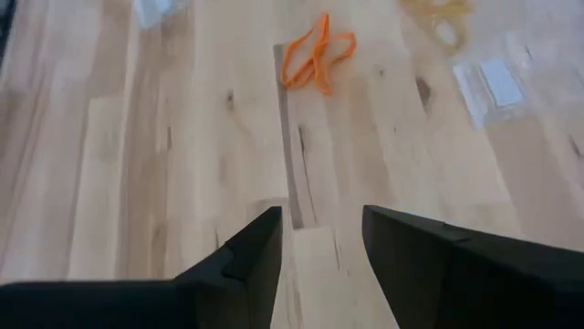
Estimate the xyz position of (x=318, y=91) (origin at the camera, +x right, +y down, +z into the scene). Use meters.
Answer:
(0.024, -0.074, 0.292)

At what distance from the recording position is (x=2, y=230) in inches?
12.20

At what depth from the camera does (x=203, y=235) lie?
0.883 feet

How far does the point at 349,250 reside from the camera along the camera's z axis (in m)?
0.243

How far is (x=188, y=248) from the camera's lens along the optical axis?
268mm

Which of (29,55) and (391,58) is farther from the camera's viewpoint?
(29,55)

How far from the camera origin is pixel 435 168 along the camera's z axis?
0.820 feet

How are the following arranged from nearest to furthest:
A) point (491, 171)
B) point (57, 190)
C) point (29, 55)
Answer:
point (491, 171), point (57, 190), point (29, 55)

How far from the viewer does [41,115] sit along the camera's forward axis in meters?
0.349

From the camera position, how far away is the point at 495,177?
0.785 feet

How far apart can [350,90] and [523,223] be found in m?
0.180

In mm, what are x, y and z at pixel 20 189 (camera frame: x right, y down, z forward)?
(-300, 25, 322)

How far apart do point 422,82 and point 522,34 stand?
0.101 metres

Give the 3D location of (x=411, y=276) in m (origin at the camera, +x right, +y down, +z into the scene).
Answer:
(0.031, 0.029, 0.078)

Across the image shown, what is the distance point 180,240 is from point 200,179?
0.059 metres

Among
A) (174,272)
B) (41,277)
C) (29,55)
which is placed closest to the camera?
(174,272)

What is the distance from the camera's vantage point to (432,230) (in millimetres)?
71

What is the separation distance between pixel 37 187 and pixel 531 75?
50.2cm

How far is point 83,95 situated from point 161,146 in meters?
0.135

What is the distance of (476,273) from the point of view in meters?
0.057

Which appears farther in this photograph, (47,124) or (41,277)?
(47,124)

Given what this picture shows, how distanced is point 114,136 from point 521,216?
390mm

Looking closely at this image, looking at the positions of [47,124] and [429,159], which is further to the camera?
[47,124]
